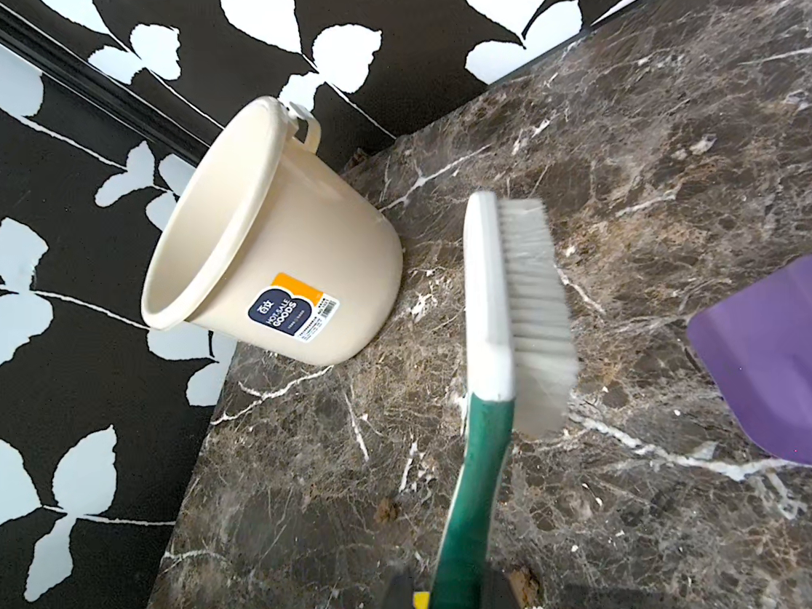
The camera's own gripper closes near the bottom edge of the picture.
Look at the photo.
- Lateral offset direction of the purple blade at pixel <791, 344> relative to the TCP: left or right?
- right
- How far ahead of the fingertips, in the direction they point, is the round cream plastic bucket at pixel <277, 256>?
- 30.7 cm
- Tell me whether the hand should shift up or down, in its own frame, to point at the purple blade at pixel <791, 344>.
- down
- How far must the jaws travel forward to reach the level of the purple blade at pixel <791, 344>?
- 15.1 cm
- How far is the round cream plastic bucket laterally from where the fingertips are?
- left by 13.6 cm
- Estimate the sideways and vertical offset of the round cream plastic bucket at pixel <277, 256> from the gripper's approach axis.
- left by 13.6 cm, then down by 5.0 cm
